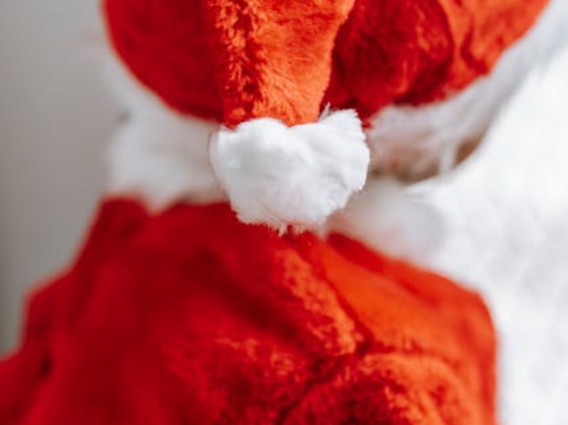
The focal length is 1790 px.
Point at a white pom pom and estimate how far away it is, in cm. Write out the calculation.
Pixel: (290, 168)
Opposite edges: (216, 176), (368, 160)
Span in pixels = sqrt((368 - 216)^2 + (176 - 160)^2) = 153 px
True span ≈ 5.5 cm
Depth = focal length * true span / span in pixels = 1790 * 5.5 / 153 = 64.3 cm
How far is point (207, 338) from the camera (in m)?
0.82
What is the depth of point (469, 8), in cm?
75.2
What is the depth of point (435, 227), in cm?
83.4
